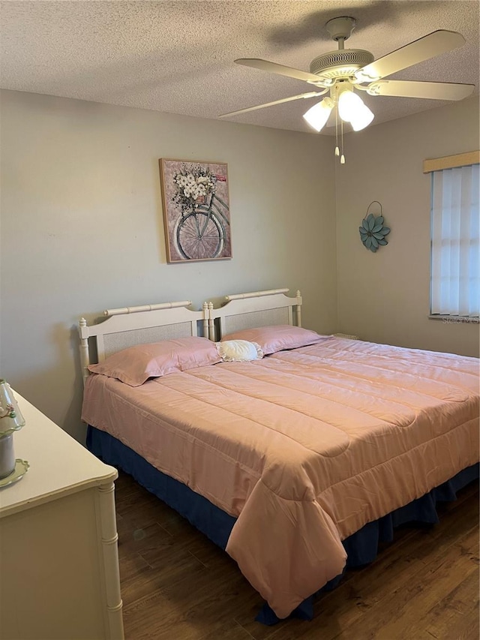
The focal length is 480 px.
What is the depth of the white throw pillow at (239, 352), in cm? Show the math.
Endpoints: (217, 351), (262, 349)
Physical size ≈ 33.0 cm
Apparent size = √((262 - 217)² + (351 - 349)²) = 45 px
Distance from the camera = focal length × physical size / apparent size = 480 × 33.0 / 45 = 352.0 cm
